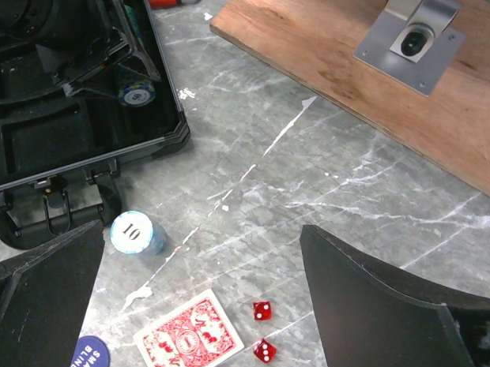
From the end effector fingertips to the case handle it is 29.8 cm.
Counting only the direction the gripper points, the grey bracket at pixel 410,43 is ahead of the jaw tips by 27.4 cm.
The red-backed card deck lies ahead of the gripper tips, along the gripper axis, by 1.9 cm.
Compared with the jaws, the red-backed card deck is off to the left.
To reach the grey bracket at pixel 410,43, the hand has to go right.
